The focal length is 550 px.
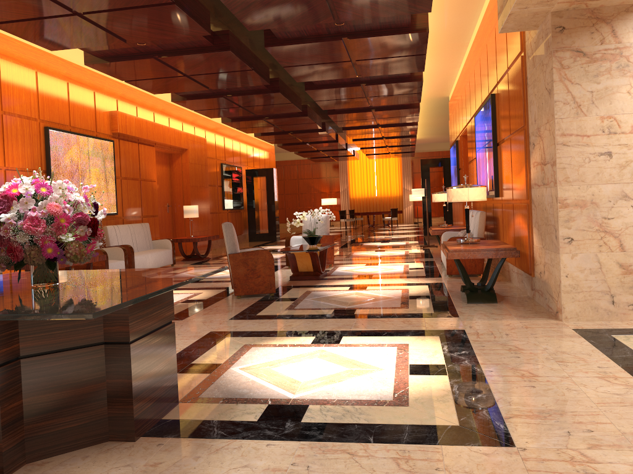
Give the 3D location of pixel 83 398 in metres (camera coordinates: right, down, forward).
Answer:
(-1.13, 0.89, 2.65)

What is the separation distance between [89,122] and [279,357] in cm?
752

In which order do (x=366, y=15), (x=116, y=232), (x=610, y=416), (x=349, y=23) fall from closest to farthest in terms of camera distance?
(x=610, y=416) → (x=366, y=15) → (x=349, y=23) → (x=116, y=232)

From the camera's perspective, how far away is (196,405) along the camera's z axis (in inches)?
125

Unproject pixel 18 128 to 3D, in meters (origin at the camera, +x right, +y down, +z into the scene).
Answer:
(-4.42, -1.28, 8.11)

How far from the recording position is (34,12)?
5.71 m

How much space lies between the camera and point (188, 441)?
2.67 m

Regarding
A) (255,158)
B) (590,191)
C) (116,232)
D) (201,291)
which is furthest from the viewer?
(255,158)

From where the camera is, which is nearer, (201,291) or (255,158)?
(201,291)

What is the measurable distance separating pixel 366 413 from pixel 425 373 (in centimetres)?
77

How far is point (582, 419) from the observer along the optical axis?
2.72m

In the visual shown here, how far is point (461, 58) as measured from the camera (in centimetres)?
1189

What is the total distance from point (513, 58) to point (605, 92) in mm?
1713

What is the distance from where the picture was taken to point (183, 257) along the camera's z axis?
44.5 ft

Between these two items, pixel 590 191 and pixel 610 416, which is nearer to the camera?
pixel 610 416

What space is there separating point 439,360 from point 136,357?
2.09 metres

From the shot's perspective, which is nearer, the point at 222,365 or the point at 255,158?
the point at 222,365

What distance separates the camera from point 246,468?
7.77 feet

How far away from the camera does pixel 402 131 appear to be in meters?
16.7

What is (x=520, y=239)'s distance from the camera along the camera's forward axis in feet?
20.6

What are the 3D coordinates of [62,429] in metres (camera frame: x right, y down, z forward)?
(-1.21, 1.02, 2.60)

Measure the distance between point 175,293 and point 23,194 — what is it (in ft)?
16.2

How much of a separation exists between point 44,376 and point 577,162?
4.37 metres
